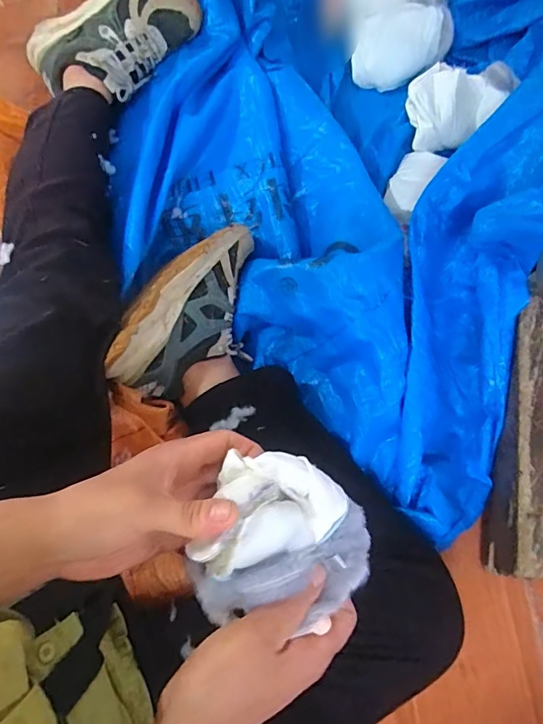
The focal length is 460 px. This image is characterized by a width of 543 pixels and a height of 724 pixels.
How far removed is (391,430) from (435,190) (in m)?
0.312

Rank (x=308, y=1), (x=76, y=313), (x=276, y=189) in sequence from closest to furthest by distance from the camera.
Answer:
1. (x=76, y=313)
2. (x=276, y=189)
3. (x=308, y=1)

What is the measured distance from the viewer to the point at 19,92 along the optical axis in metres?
0.872

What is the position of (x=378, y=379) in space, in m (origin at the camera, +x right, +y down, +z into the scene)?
(0.128, 0.021, 0.553)

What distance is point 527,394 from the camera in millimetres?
523

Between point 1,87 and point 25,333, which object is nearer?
point 25,333

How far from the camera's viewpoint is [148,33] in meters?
0.708

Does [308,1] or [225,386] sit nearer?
[225,386]

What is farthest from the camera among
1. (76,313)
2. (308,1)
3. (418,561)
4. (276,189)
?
(308,1)

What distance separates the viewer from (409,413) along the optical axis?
21.65 inches

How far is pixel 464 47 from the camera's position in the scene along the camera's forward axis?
2.504 feet

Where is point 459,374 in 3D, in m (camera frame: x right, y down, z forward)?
(0.251, 0.016, 0.617)

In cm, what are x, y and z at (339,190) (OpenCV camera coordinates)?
(9.4, -23.6, 63.6)

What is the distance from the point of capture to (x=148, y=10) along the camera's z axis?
2.276 feet

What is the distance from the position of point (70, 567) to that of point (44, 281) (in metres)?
0.354

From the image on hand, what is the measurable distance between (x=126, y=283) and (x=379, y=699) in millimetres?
520

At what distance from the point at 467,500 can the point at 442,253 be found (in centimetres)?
31.6

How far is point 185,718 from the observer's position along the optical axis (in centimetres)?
23.5

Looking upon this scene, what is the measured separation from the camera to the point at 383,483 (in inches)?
22.42

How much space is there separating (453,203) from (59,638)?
62.0cm

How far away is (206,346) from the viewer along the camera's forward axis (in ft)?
1.888

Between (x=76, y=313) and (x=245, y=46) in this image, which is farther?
(x=245, y=46)

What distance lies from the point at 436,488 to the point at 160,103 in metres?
0.672
